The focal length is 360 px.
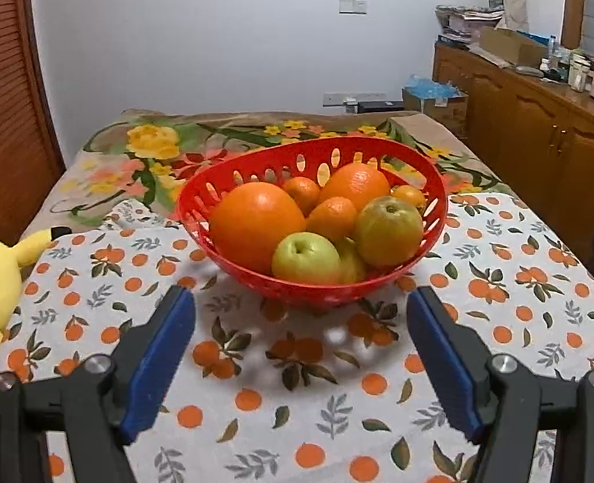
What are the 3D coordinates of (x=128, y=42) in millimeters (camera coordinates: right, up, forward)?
(-1004, 1133, 1686)

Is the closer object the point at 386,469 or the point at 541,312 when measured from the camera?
the point at 386,469

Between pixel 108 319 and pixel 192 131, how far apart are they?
1.083 meters

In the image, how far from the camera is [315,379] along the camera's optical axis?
278 mm

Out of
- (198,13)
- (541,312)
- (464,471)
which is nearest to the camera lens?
(464,471)

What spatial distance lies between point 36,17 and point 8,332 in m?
2.206

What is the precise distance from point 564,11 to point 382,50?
1.194 m

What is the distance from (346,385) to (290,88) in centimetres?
209.1

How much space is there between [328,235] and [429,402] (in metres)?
0.164

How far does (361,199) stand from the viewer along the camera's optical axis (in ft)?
1.085

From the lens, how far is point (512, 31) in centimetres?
149.1

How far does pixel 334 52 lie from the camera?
1953 mm

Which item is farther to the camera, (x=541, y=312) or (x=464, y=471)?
(x=541, y=312)

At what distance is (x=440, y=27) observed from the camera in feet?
6.220

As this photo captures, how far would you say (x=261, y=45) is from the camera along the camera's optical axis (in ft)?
6.104

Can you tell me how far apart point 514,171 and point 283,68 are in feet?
4.744

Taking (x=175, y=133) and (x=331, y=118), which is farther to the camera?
(x=331, y=118)

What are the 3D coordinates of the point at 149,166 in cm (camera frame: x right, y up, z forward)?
(-48.9, 23.7, 108.7)

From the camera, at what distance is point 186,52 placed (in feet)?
5.927

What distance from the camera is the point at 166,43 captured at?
1.747 metres

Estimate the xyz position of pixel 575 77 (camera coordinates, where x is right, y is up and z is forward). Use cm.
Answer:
(133.1, 72.9, 116.9)

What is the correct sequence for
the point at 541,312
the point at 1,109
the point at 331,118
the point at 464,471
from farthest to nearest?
the point at 331,118, the point at 1,109, the point at 541,312, the point at 464,471

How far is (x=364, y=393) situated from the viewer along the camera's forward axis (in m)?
0.265
